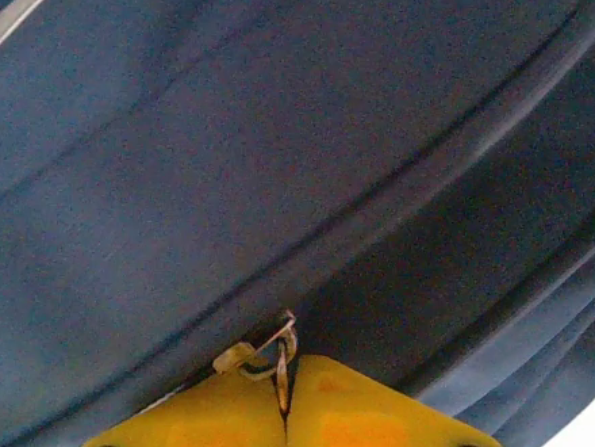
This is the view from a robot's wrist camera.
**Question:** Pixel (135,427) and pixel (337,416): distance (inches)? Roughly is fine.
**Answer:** Around 1 inch.

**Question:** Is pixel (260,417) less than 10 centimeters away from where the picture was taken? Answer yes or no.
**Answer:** yes

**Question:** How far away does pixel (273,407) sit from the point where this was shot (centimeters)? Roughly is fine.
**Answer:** 7 centimeters or so.

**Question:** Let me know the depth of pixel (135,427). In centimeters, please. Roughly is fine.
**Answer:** The depth is 7 centimeters.

